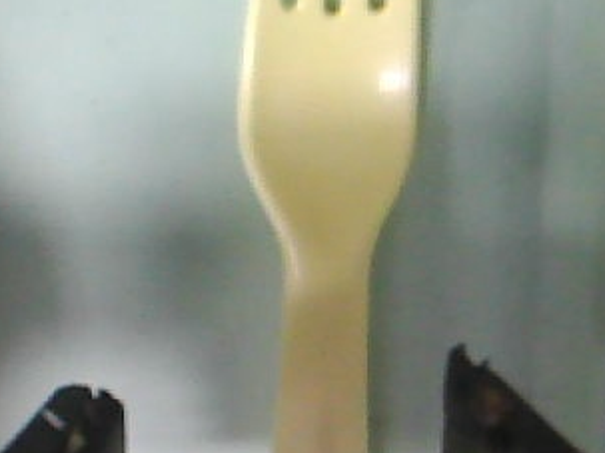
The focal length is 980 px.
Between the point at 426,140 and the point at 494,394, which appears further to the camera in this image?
the point at 426,140

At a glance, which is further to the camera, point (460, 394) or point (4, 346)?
point (4, 346)

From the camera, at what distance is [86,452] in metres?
0.096

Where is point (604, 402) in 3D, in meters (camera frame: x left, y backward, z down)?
(-0.045, -0.151, 0.026)

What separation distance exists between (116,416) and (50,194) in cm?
4.9

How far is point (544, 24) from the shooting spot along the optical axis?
0.465 feet

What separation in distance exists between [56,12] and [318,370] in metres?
0.066

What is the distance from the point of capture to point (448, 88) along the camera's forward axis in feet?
0.474

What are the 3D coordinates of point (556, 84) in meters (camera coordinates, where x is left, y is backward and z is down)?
(-0.037, -0.144, -0.021)

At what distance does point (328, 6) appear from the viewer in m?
0.139

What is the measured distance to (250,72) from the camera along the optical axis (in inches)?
5.58

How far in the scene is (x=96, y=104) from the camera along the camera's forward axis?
146 millimetres

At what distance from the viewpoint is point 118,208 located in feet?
0.490

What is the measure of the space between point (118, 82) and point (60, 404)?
2.21 inches

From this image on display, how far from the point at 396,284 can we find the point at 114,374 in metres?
0.046

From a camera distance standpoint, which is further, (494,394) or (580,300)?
(580,300)

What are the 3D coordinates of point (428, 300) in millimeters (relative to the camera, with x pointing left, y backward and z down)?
(-19, -152, 11)

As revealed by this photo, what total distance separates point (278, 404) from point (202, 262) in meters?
0.025

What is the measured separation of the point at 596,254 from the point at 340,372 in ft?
0.136

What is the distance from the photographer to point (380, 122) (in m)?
0.142

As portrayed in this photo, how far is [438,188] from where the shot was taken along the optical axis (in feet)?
0.486
